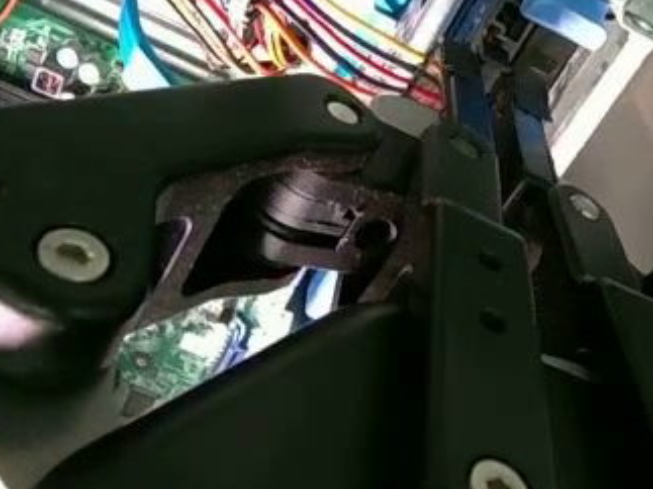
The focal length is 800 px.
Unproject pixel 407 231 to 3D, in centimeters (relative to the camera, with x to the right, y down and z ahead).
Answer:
(1.1, -0.2, 10.3)

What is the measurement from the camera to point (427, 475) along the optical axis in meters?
0.065

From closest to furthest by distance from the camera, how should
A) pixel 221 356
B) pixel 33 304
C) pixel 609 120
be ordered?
pixel 33 304
pixel 609 120
pixel 221 356

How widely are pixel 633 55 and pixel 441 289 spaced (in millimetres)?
99

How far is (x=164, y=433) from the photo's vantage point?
0.069 m

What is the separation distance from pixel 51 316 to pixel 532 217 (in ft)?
0.259

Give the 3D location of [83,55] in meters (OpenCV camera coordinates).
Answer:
(-0.096, -0.076, 0.326)

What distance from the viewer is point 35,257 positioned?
70 millimetres

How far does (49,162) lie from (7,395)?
0.85 inches

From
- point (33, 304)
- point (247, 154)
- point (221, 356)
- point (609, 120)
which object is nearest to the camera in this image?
point (33, 304)

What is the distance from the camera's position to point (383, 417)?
78 mm

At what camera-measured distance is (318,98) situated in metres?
0.108

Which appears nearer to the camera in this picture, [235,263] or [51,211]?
[51,211]

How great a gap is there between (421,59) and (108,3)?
0.194 metres

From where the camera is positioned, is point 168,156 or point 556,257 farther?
point 556,257

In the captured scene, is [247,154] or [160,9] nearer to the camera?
[247,154]

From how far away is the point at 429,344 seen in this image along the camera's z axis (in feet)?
0.256

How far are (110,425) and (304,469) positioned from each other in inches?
0.69

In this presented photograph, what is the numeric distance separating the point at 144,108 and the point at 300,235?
0.031 m

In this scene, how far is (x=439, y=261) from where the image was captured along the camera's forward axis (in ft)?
0.288

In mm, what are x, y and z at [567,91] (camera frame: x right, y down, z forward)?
(53, -33, 169)

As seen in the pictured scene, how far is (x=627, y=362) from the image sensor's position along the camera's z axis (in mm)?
88

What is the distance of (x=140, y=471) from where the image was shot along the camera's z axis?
0.066 meters
